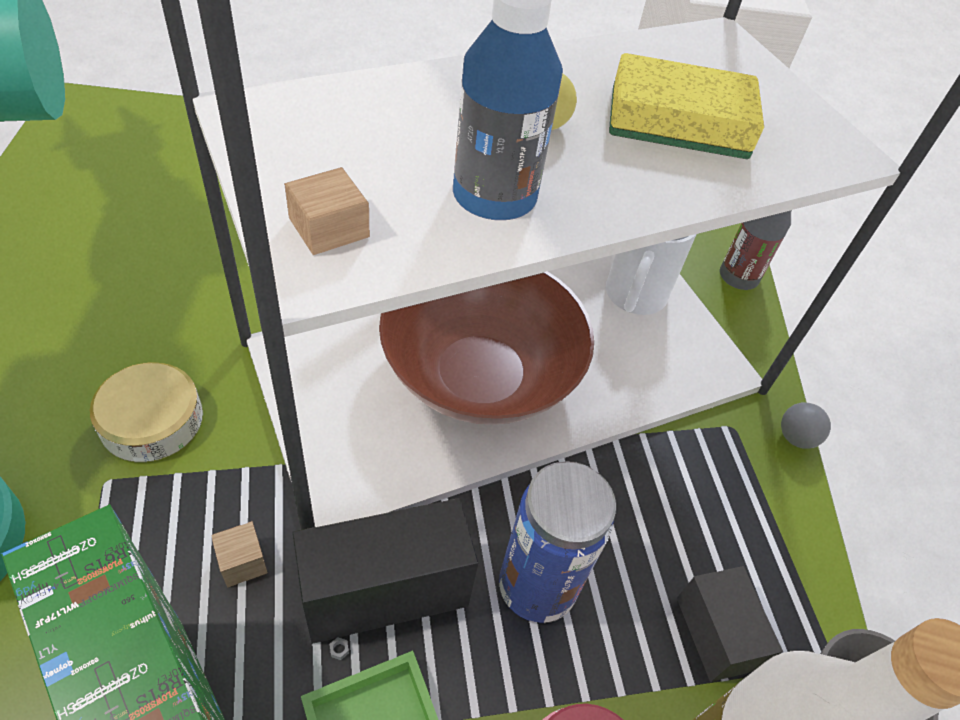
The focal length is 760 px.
the sponge located at (686, 106) major axis length: 4.1 inches
distance from camera to the bowl: 29.1 inches
larger camera distance the can or the sponge located at (686, 106): The can
